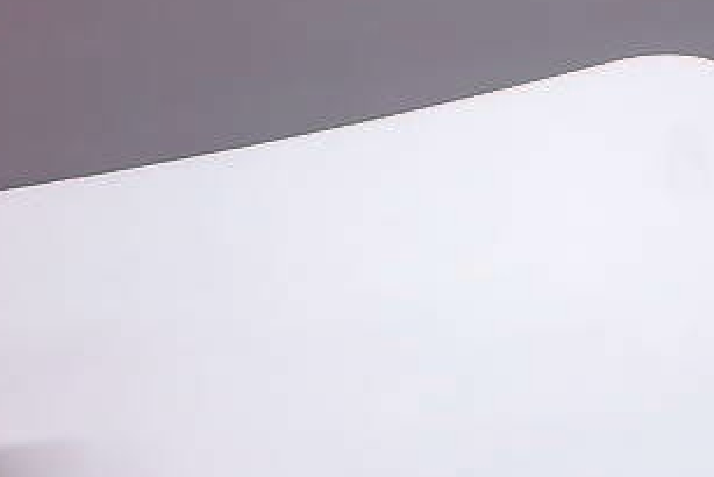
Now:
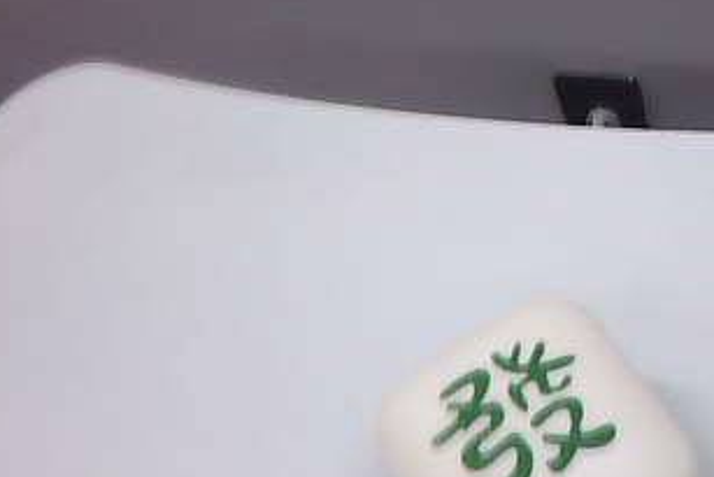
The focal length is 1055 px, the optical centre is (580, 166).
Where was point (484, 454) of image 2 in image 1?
out of view
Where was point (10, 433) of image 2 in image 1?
out of view
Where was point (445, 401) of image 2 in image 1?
out of view
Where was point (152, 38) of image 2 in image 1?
out of view
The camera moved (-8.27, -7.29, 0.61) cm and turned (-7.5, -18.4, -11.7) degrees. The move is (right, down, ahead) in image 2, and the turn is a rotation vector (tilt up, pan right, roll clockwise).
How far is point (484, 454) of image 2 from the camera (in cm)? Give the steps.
Match in image 1: out of view, so can't triangulate
Depth by eye: about 33.5 cm
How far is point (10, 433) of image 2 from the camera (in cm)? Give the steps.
Match in image 1: out of view, so can't triangulate
Depth by eye: about 47.0 cm
